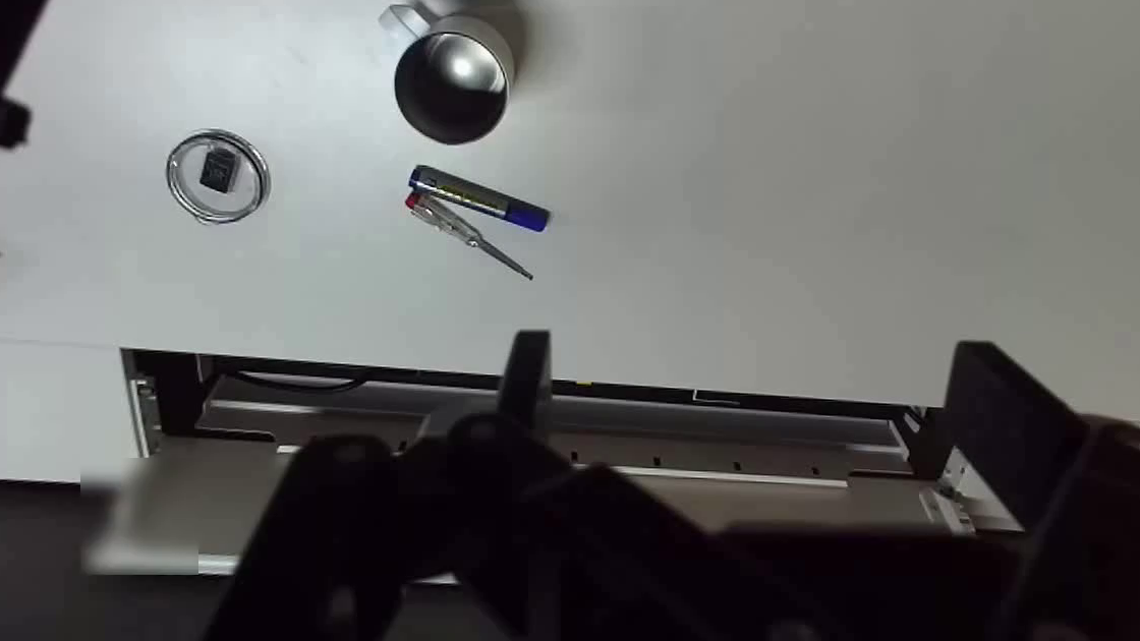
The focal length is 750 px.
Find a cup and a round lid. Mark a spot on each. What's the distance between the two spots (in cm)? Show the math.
Cup: at (453, 77), depth ≈ 62.6 cm
Round lid: at (218, 176), depth ≈ 66.3 cm
Offset across the image ≈ 23.0 cm
Depth offset = 66.3 − 62.6 = 3.7 cm
Total distance = √(offset across the image² + depth offset²) = √(23.0² + 3.7²) = 23.3 cm
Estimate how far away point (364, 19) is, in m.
0.619
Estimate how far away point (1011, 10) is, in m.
0.661
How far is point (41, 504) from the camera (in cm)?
80.3
